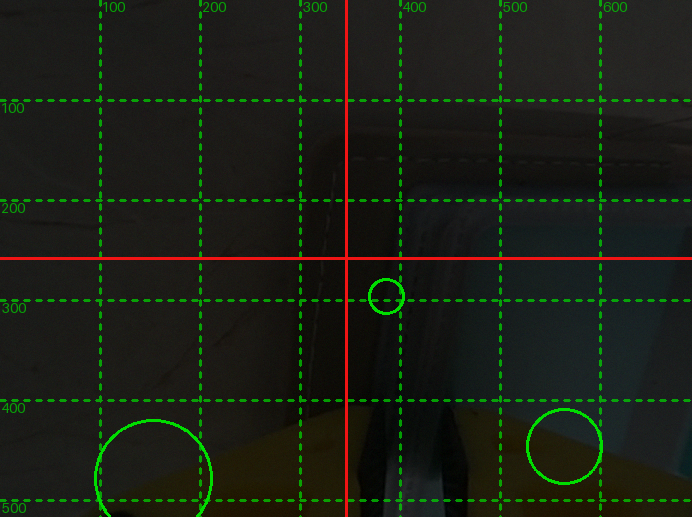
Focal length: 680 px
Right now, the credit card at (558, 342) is 27 millimetres from the gripper tips.
